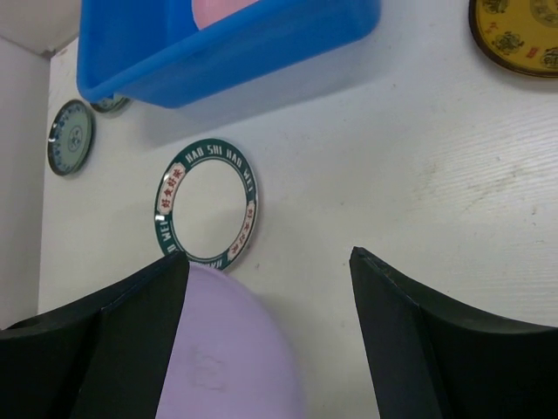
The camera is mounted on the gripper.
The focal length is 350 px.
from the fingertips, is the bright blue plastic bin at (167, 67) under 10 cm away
no
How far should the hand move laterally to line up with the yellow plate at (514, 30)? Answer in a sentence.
With respect to the gripper tips, the lateral displacement of the yellow plate at (514, 30) is 20.7 cm right.
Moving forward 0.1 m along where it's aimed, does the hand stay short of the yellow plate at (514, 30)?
yes
